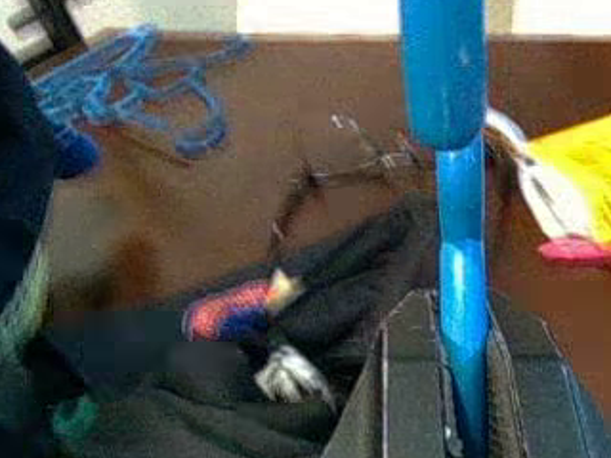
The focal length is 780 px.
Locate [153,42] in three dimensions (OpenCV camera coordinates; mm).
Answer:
(-167, -208, 871)

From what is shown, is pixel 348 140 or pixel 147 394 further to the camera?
pixel 348 140

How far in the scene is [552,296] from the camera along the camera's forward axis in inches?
13.21

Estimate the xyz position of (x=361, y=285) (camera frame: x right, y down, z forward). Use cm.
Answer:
(2.6, 2.5, 35.0)

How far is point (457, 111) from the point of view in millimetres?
82

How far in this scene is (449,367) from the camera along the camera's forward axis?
88 millimetres

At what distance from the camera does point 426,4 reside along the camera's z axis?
0.263 feet

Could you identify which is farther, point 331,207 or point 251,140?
point 251,140

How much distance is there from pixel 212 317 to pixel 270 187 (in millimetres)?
188

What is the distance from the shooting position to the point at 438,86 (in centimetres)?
8.2

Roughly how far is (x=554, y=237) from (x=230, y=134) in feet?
1.020

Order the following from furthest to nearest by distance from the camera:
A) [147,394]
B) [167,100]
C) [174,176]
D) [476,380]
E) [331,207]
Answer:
[167,100], [174,176], [331,207], [147,394], [476,380]

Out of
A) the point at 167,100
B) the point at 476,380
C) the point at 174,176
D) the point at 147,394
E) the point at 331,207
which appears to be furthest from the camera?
the point at 167,100

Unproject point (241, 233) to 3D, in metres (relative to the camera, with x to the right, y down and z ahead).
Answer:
(-0.038, 0.002, 0.478)

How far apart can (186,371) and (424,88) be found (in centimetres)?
23.3

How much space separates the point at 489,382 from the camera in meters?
0.088

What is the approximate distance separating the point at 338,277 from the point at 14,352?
13.9 centimetres

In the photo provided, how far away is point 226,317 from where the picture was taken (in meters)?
0.337

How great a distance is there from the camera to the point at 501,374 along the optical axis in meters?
0.084

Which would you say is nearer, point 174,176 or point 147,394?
point 147,394

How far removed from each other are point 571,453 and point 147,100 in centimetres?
69.2

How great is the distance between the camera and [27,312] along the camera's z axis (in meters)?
0.338

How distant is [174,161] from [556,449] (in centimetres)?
54.7
